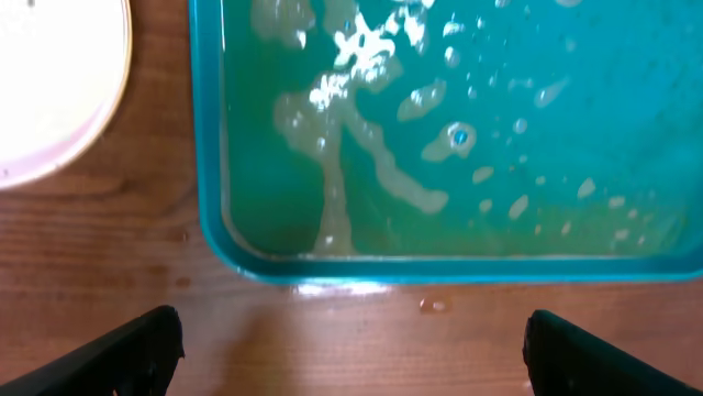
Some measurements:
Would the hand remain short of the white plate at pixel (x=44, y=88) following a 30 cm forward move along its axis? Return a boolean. false
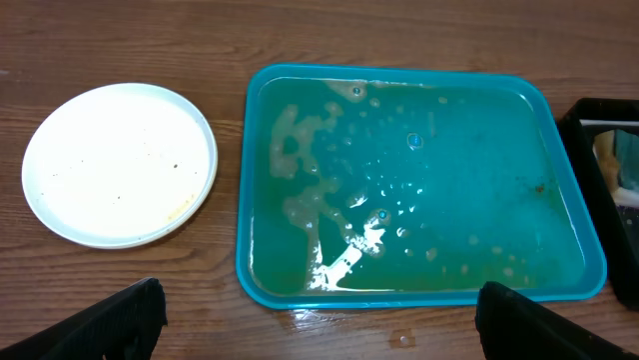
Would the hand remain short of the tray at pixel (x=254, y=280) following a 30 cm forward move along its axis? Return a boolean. false
